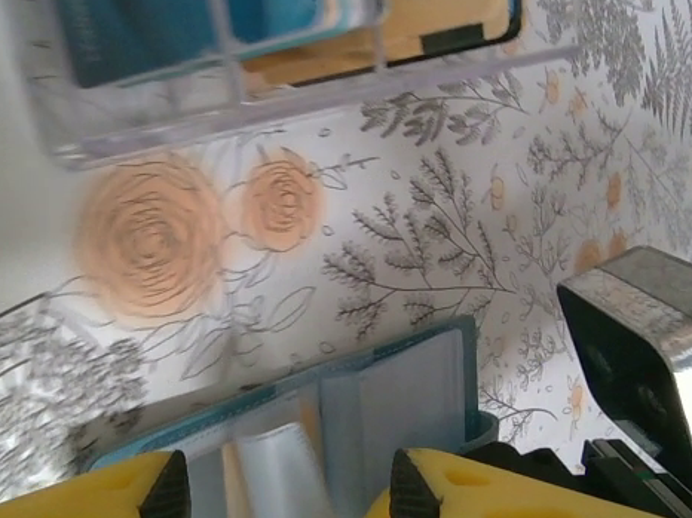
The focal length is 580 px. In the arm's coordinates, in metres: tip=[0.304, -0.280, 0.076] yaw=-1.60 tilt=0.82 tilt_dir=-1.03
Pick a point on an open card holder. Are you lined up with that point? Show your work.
Open card holder: at (395, 402)
Going straight down, the gripper lands at: (122, 400)
Offset right in the picture ≈ 0.090 m
Offset up in the picture ≈ -0.016 m
Picture right, in the arm's axes = (cos(yaw), sin(yaw)) = (cos(-1.60), sin(-1.60)) = (-0.029, -1.000)
Picture up, in the arm's axes = (-sin(yaw), cos(yaw)) = (1.000, -0.029)
Move = offset right × picture right + offset up × picture up = 0.090 × (-0.029, -1.000) + (-0.016) × (1.000, -0.029) = (-0.019, -0.090) m
Goal = tip + move = (0.304, -0.280) + (-0.019, -0.090) = (0.285, -0.370) m
Length of the move = √((-0.019)² + (-0.090)²) = 0.092 m
Lined up (within 0.02 m)? 0.092 ≥ 0.02, so no
